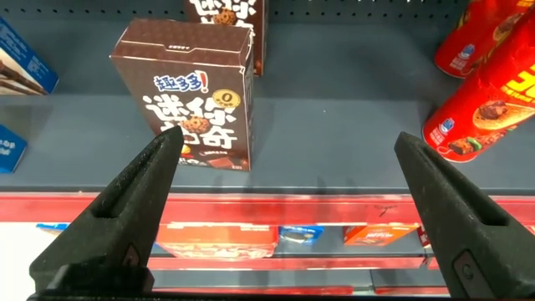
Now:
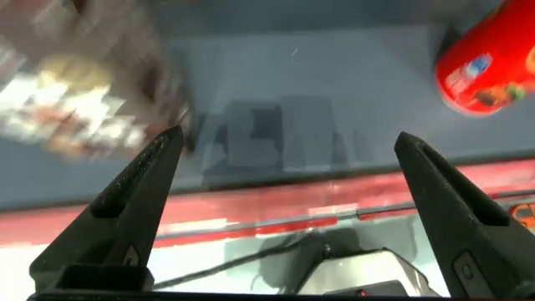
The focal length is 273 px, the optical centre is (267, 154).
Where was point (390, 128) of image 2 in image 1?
[390, 165]
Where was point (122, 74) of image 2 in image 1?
[246, 100]
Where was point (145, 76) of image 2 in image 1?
[249, 105]
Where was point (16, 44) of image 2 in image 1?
[212, 81]
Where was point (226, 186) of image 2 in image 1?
[272, 191]
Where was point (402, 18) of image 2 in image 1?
[399, 96]
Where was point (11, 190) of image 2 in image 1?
hidden
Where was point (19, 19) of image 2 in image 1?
[223, 71]
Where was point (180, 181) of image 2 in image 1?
[241, 184]
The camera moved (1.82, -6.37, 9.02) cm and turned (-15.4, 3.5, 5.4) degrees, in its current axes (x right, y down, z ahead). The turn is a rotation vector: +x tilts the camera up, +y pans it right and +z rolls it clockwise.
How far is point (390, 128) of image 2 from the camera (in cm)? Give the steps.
In image 1: (390, 165)
Lens distortion: small
With the camera's turn undone = (390, 165) rotated by (15.4, -3.5, -5.4) degrees = (371, 80)
Shift in y = 80 − 128 = -48 px
Pixels from centre = 80 − 154 = -74 px
Depth = (focal length × move down − pixels from centre × move ahead) ÷ shift = (273 × (-6.37) − (-74) × 9.02) ÷ (-48) = (-1739.01 − (-667.48)) ÷ (-48) = -1071.53 ÷ (-48) = 22.3 cm
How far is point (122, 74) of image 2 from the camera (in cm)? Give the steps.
In image 1: (246, 100)
Lens distortion: small
With the camera's turn undone = (246, 100) rotated by (15.4, -3.5, -5.4) degrees = (217, 20)
Shift in x = 217 − 122 = 95 px
Pixels from centre = 217 − 267 = -50 px
Depth = (focal length × move right − pixels from centre × move ahead) ÷ shift = (273 × 1.82 − (-50) × 9.02) ÷ 95 = (496.86 − (-451)) ÷ 95 = 947.86 ÷ 95 = 10.0 cm
